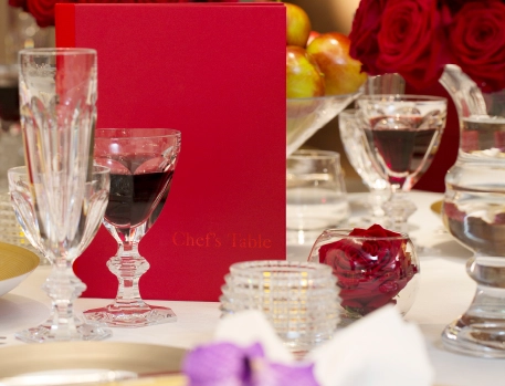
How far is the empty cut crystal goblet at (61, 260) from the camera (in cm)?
122.0
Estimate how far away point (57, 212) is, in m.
1.182
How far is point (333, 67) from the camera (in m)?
1.569
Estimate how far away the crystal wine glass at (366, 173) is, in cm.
169.4
